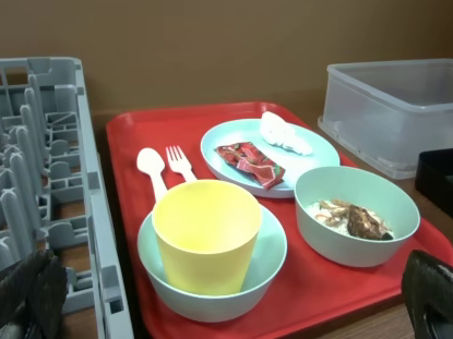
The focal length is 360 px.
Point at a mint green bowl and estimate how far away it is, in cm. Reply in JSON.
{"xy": [348, 184], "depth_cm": 39.8}
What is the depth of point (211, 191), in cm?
27.7
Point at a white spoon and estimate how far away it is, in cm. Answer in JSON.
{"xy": [150, 160], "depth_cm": 44.3}
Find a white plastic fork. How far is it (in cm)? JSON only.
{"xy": [179, 162], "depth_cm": 44.8}
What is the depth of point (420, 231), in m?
0.37
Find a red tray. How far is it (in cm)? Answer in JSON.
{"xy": [319, 290], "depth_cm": 30.4}
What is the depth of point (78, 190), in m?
0.38
